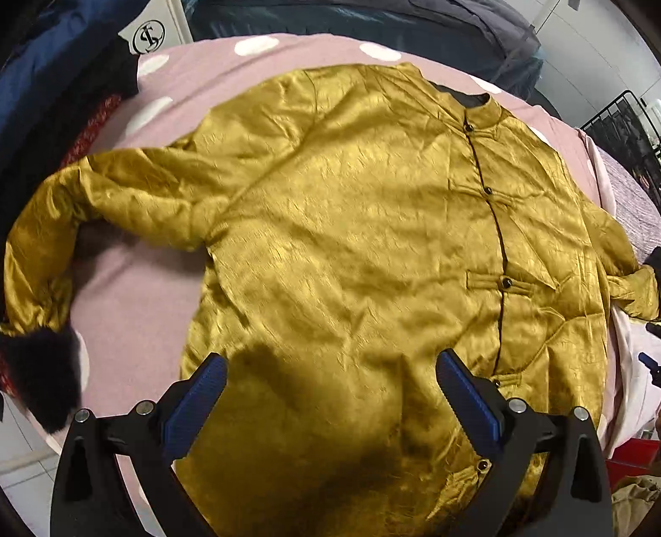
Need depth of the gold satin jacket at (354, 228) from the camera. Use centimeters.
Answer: 19.2 centimeters
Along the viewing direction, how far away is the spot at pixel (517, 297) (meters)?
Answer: 0.204 meters
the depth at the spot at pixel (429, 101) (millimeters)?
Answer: 249 millimeters
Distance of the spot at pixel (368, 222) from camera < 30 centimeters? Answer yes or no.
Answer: Yes
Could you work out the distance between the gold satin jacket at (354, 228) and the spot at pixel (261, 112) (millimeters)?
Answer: 151 millimeters
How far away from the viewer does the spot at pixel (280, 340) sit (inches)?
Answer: 6.3 inches
